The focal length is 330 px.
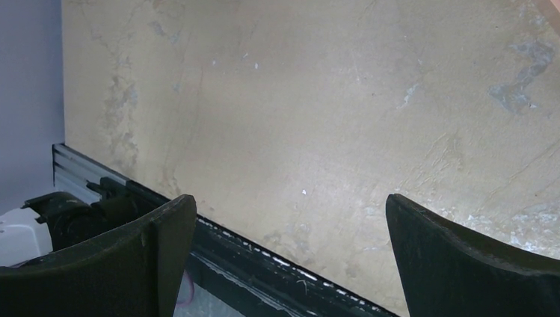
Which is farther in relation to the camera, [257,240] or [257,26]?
[257,240]

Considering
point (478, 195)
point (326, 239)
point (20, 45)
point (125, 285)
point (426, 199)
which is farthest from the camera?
point (20, 45)

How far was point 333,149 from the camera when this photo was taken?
1.190 ft

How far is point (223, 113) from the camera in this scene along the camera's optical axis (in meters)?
0.445

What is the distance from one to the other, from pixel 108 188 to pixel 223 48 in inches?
14.65

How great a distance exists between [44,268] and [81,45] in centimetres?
67.5

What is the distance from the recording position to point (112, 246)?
0.088 metres

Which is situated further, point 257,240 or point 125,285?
point 257,240

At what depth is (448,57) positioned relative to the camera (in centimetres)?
28.7

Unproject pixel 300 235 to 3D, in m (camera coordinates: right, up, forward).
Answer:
(0.026, -0.096, 0.403)

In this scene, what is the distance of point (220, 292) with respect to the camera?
0.488 m

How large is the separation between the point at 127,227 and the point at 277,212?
32.1cm

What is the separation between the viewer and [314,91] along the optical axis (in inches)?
14.40

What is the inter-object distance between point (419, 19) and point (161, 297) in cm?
30.6

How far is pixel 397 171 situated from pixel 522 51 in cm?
14.6

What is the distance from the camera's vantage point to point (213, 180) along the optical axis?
473 millimetres

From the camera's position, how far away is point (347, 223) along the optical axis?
14.37 inches

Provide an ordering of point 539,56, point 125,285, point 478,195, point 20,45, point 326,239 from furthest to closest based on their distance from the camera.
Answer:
point 20,45 > point 326,239 > point 478,195 > point 539,56 > point 125,285

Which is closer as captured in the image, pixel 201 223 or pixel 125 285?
pixel 125 285

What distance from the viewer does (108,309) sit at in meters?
0.081

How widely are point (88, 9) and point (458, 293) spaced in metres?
0.699

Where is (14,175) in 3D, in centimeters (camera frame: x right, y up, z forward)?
(-54.2, -3.5, 67.9)

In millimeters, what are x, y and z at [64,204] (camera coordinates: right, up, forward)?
(-308, -66, 473)
